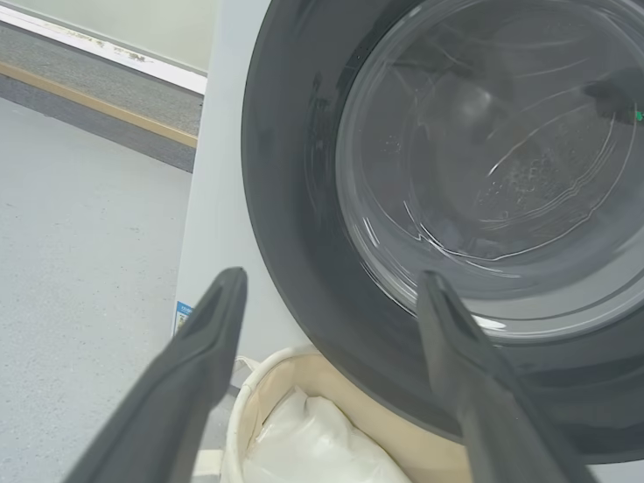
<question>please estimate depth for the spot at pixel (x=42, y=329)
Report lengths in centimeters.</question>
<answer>70.9 centimeters</answer>
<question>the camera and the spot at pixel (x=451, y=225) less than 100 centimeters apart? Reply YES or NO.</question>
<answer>YES</answer>
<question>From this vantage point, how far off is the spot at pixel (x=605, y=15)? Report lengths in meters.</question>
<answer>0.336 meters</answer>
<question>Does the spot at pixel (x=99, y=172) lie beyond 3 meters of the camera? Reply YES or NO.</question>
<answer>NO</answer>
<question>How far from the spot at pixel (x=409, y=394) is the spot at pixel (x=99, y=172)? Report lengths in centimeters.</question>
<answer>108.2 centimeters</answer>
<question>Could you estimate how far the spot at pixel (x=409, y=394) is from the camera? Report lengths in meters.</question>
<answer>0.441 meters</answer>
